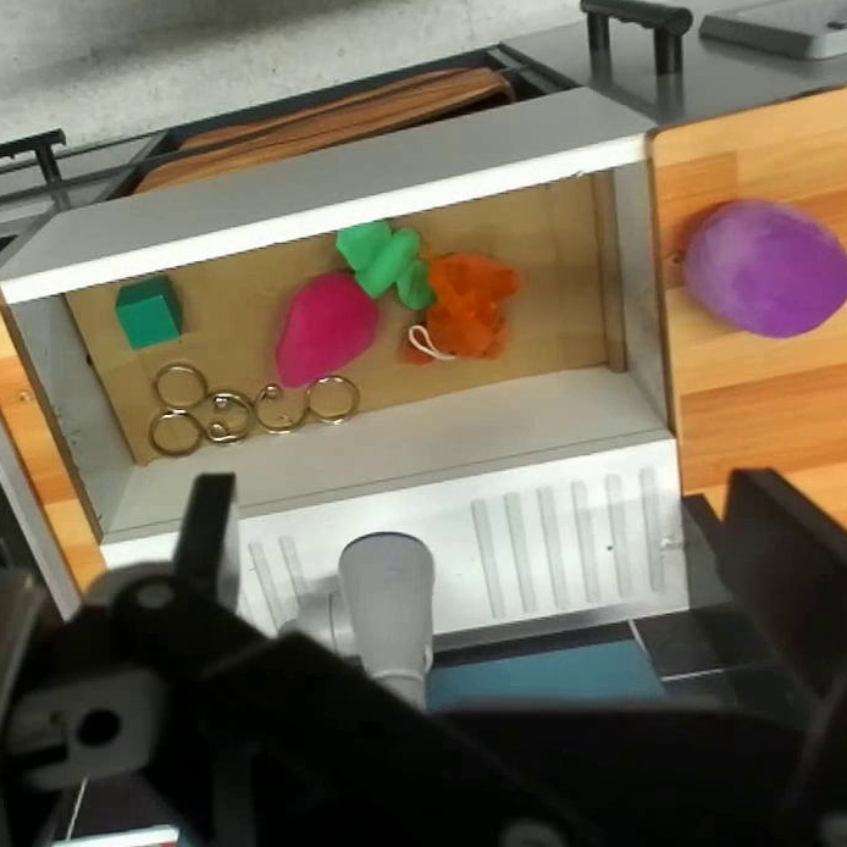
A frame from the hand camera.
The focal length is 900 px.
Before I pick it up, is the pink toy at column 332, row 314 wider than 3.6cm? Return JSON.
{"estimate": true}

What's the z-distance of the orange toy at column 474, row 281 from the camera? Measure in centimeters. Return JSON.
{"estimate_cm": 51}

